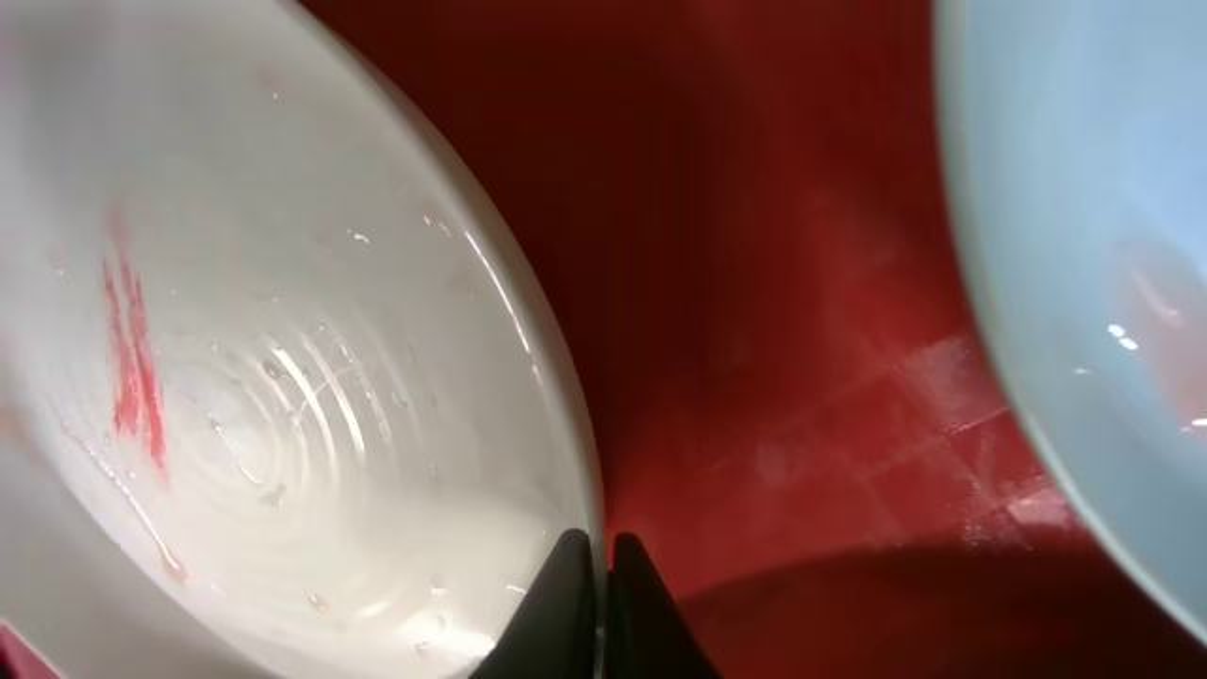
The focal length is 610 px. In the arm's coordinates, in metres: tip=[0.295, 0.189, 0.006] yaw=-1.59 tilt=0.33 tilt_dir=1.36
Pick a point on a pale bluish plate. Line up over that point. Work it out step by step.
Pale bluish plate: pixel (1083, 283)
Spot straight below the gripper: (618, 519)
Gap right in the image: about 0.055 m
Gap up in the image: about 0.048 m
Image right, in the arm's axes = (cos(yaw), sin(yaw)) = (cos(-1.59), sin(-1.59)) = (-0.019, -1.000)
Image up, in the arm's axes = (-sin(yaw), cos(yaw)) = (1.000, -0.019)
Move = gap right * image right + gap up * image up = 0.055 * (-0.019, -1.000) + 0.048 * (1.000, -0.019) = (0.047, -0.056) m
Target = tip + move = (0.295, 0.189) + (0.047, -0.056) = (0.342, 0.133) m
Distance to move = sqrt(0.047^2 + (-0.056)^2) = 0.073 m
Lined up already (within 0.02 m)? 0.073 >= 0.02, so no
